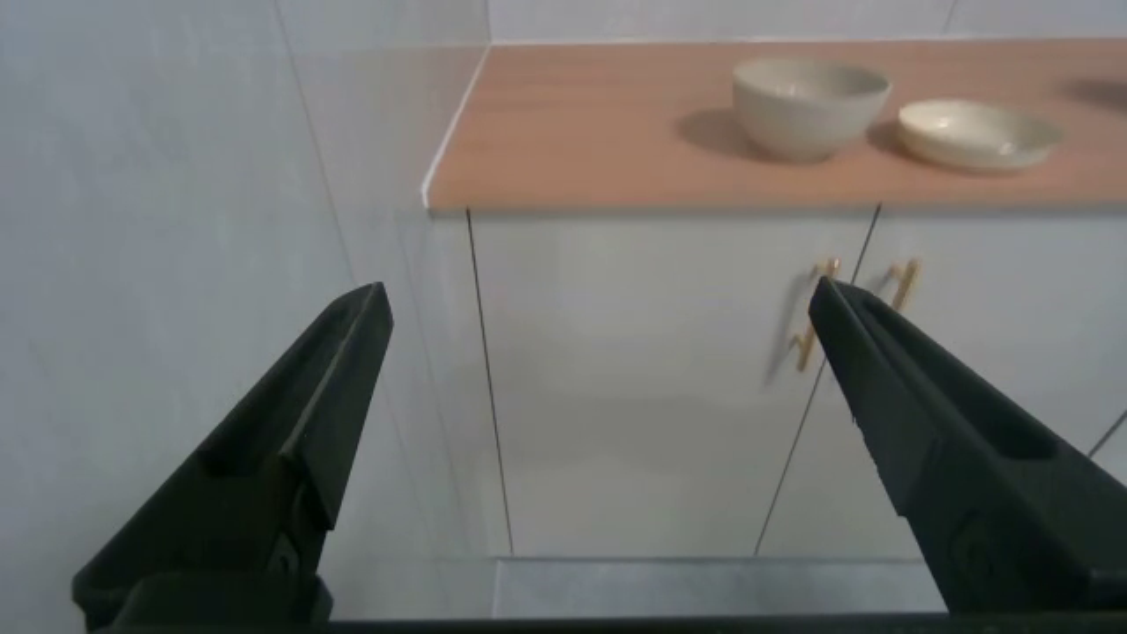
- dist the gold cylindrical bar handle near <902, 273> to the bowl near <807, 103>?
1: 55 millimeters
2: 446 millimeters
3: 110 millimeters
4: 222 millimeters
- 4
- Please work out how wide the bowl near <807, 103> is.
1: 477 millimeters
2: 125 millimeters
3: 244 millimeters
4: 64 millimeters
- 2
